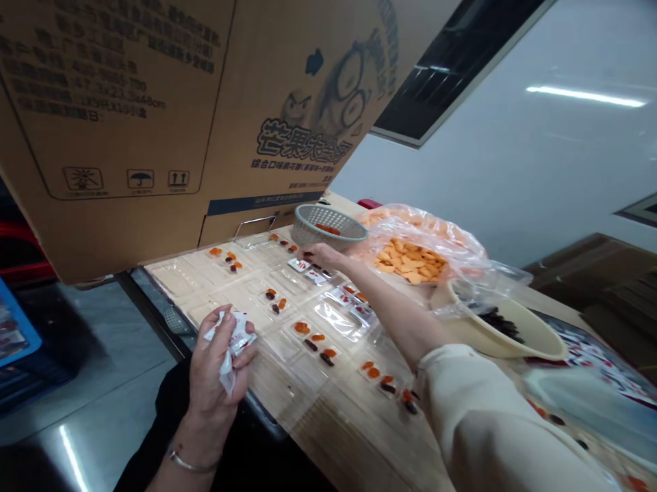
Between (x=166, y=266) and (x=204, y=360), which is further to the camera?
(x=166, y=266)

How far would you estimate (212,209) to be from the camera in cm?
36.5

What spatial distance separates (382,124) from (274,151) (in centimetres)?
216.9

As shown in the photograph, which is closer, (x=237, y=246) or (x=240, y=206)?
(x=240, y=206)

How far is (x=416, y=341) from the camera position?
316 millimetres

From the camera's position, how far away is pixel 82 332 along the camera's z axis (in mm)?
609

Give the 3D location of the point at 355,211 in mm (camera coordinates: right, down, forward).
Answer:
(121, -235, 1181)

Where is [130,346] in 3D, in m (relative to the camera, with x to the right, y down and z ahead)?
(-0.761, 0.529, 0.648)

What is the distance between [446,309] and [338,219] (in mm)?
433

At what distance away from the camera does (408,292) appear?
68.3cm

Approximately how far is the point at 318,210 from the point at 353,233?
0.524 feet

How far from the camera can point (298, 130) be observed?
39.9 cm

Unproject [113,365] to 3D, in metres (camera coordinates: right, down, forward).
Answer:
(-0.768, 0.582, 0.584)

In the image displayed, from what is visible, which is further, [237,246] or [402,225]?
[402,225]

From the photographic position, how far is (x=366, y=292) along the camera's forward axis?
1.306ft

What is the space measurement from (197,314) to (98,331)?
0.835 meters

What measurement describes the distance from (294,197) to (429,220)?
46.7cm

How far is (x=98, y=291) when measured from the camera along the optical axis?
0.758 metres

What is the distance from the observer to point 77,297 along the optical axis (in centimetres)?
69.5

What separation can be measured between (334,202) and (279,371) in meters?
1.089

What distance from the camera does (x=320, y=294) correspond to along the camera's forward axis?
49.2 centimetres
